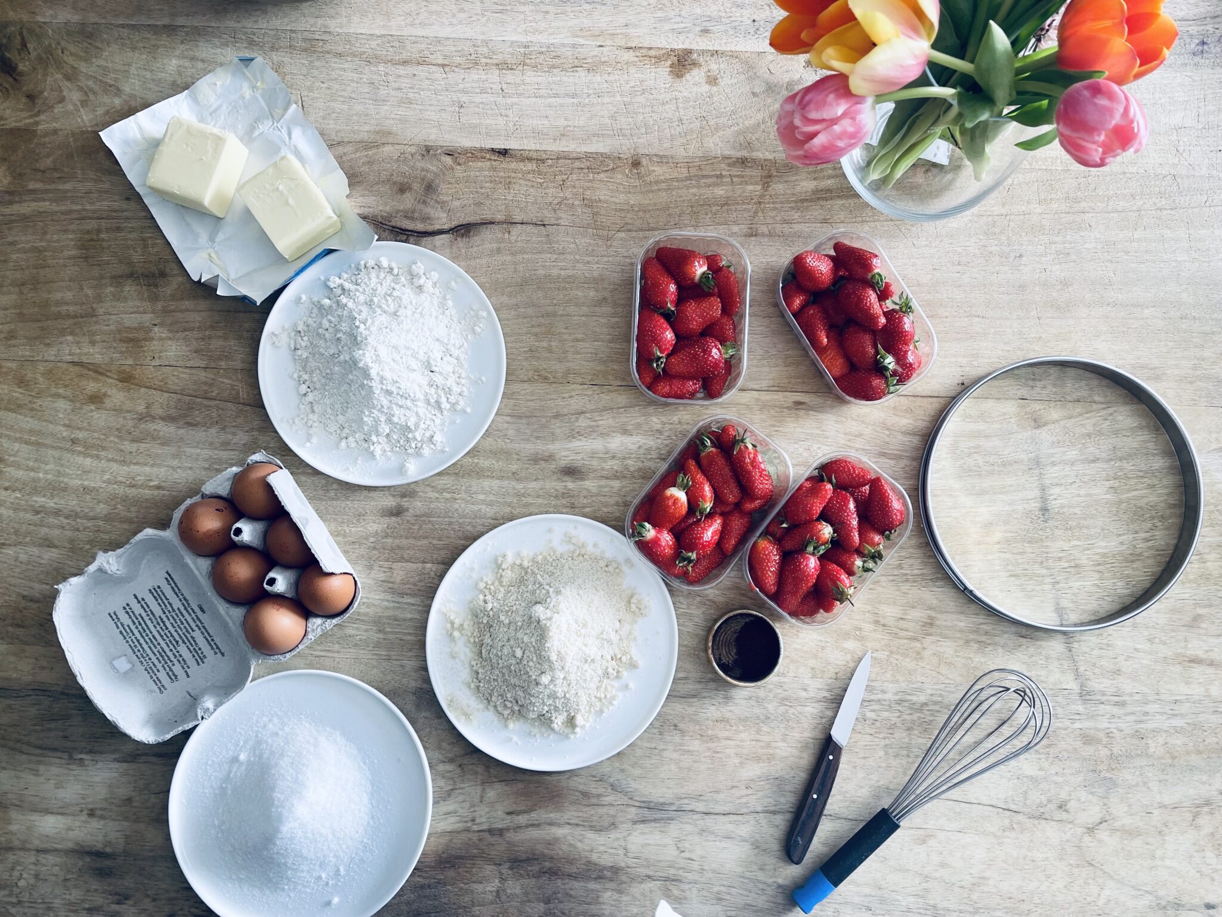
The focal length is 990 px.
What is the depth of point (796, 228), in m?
0.817
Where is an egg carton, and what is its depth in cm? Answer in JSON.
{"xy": [179, 619], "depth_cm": 76.7}
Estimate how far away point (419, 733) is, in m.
0.797
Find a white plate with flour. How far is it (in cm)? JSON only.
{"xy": [629, 686], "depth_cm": 78.9}
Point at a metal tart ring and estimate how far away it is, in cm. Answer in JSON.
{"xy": [1184, 472], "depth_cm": 82.1}
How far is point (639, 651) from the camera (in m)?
0.791
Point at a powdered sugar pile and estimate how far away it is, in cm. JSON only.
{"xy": [384, 361], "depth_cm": 75.1}
